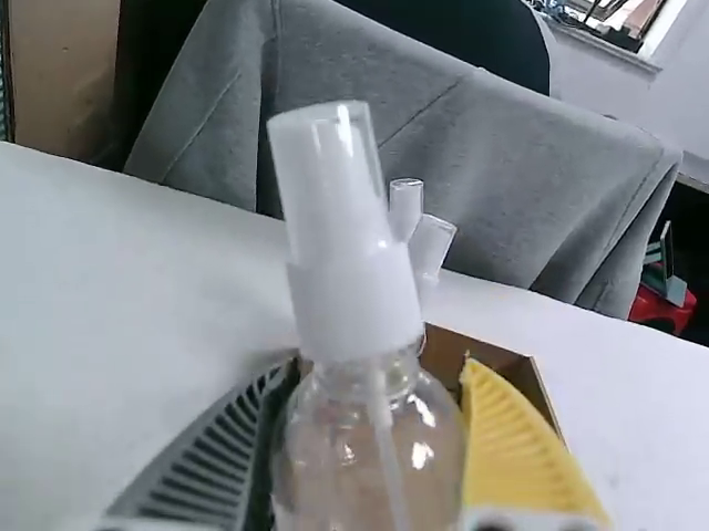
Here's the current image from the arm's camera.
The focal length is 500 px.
The spot at pixel [528, 501] vs the spot at pixel [653, 177], which is nearer the lens?
the spot at pixel [528, 501]
what depth is the spot at pixel [270, 478] at
~0.129 m
Which has the larger depth value, the spot at pixel [9, 431] or the spot at pixel [668, 33]?
the spot at pixel [668, 33]
Who is nearer to the camera, the spot at pixel [685, 66] or the spot at pixel [338, 447]?
the spot at pixel [338, 447]
